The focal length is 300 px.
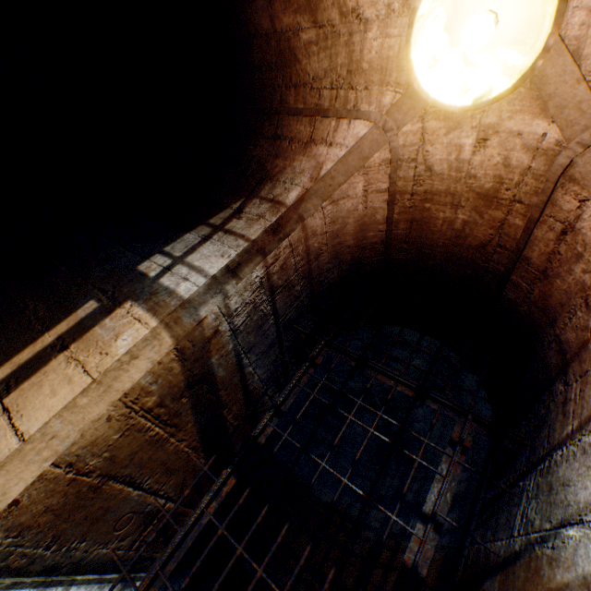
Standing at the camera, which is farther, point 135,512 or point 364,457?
point 364,457

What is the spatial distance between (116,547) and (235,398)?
1043 millimetres

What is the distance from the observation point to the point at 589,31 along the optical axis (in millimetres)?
1198

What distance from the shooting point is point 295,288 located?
2311mm

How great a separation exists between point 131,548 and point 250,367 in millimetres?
1313

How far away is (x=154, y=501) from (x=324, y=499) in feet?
12.1

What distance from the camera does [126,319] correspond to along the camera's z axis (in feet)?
5.25

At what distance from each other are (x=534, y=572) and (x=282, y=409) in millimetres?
1439

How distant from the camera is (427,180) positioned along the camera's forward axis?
6.49 ft

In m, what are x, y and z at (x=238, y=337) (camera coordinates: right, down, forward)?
(-0.38, 0.28, 1.97)

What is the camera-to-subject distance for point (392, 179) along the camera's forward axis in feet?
6.57

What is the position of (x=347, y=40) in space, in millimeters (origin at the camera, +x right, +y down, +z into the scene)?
(305, -1491, 1726)

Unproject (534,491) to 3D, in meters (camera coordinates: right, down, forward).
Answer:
(1.11, 0.91, 1.38)

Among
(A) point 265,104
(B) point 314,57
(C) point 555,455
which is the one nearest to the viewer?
(C) point 555,455

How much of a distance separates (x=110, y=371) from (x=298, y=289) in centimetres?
138

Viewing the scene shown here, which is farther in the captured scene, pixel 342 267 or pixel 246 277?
pixel 342 267

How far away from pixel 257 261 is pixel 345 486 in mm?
4389

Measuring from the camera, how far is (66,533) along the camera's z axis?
142 centimetres

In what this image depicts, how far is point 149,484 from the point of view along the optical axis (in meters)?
1.78

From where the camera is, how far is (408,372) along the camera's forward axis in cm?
380

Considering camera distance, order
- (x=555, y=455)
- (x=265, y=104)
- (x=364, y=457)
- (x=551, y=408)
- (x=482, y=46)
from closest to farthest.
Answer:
1. (x=482, y=46)
2. (x=555, y=455)
3. (x=551, y=408)
4. (x=265, y=104)
5. (x=364, y=457)

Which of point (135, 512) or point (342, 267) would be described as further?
point (342, 267)

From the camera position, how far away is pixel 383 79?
1720mm
